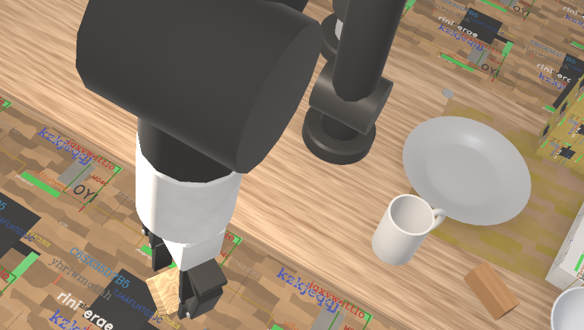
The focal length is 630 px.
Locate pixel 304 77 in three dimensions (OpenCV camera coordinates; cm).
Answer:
(0.7, -5.0, 35.4)

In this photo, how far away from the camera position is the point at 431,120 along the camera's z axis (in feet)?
3.48

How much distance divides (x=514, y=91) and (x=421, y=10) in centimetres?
45.8

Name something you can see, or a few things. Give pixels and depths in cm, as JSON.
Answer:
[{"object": "mug", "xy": [409, 219], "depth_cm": 92.3}, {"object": "block", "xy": [491, 291], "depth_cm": 87.7}, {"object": "plate", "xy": [466, 170], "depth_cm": 103.3}, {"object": "box", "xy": [583, 239], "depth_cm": 93.7}]

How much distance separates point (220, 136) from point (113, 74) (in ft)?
0.21

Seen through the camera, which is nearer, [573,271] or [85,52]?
[85,52]

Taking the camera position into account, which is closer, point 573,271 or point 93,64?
point 93,64

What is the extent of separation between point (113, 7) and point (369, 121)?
64.0 cm

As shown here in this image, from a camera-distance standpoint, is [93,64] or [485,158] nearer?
[93,64]

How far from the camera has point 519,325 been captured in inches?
35.03

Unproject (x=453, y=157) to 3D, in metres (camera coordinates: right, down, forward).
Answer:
(0.270, -0.013, 1.046)

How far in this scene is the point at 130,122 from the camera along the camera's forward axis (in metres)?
0.99

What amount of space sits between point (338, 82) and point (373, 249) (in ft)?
0.82

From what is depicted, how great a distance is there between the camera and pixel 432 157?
1038 millimetres

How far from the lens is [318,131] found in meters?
0.99

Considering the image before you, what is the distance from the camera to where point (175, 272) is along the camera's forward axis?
0.56 m

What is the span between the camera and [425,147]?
41.04 inches

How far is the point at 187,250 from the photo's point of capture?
44.2cm
